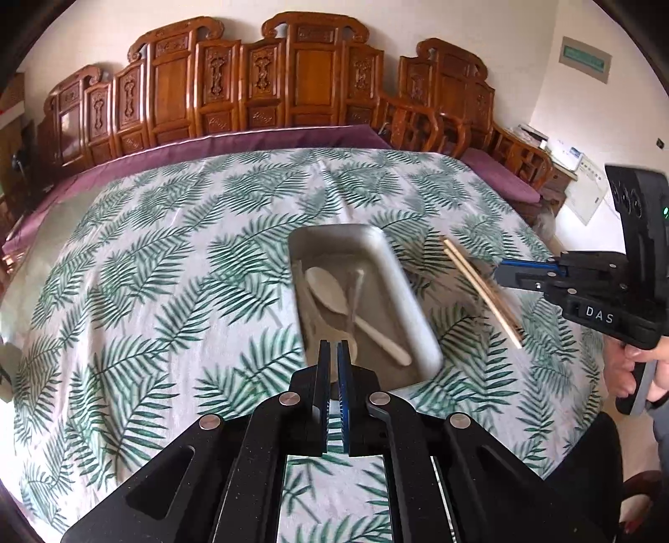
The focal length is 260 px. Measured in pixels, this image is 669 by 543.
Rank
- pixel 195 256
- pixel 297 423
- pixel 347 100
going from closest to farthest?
pixel 297 423 < pixel 195 256 < pixel 347 100

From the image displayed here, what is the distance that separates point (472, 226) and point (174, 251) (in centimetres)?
53.7

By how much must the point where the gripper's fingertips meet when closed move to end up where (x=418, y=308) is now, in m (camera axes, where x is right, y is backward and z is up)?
(0.084, -0.114, 0.011)

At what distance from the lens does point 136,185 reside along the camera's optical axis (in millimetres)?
451

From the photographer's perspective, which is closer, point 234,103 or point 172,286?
point 172,286

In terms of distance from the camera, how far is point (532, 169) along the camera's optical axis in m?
1.00

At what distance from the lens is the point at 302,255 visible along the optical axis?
1.072 ft

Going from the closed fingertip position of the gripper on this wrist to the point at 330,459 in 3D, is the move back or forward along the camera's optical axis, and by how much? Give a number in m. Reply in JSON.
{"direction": "forward", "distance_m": 0.062}

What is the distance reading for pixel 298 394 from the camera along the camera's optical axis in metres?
0.08

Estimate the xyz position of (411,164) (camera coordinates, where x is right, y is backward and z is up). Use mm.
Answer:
(206, -613, 321)

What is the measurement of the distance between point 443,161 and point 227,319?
2.407 ft

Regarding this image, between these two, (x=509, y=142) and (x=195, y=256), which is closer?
(x=195, y=256)

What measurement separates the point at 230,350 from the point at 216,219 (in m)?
0.24

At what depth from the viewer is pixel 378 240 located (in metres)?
0.32

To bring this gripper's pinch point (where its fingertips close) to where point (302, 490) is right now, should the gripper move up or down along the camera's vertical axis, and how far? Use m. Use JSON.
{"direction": "down", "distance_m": 0.146}

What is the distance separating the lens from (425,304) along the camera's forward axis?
0.32 m

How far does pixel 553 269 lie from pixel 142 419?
0.40 meters

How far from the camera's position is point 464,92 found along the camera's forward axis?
1.05 metres

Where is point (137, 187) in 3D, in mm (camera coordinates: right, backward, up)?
(-464, -444, 228)

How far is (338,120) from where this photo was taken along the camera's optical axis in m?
1.09

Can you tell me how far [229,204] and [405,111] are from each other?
0.84 m

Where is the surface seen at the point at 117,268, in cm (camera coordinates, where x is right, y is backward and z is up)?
(-33.8, -29.5, 2.5)

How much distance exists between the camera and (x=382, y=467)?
190 millimetres

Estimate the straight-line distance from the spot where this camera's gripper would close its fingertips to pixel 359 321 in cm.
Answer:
15.4

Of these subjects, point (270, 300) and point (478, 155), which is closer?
point (270, 300)

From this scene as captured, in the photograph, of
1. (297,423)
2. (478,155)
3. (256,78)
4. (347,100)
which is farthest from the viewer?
(478,155)

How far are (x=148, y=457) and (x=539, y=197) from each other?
1578 millimetres
